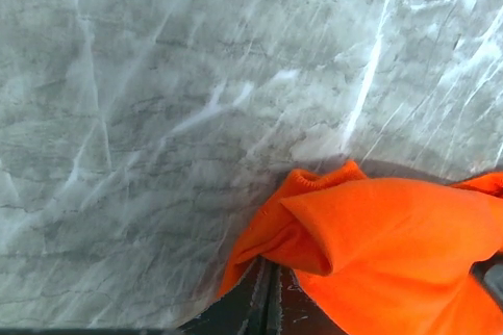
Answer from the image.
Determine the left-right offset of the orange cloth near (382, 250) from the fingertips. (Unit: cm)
Looks like 4.1 cm right.

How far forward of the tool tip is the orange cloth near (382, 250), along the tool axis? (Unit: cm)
0.8 cm in the pointing direction.

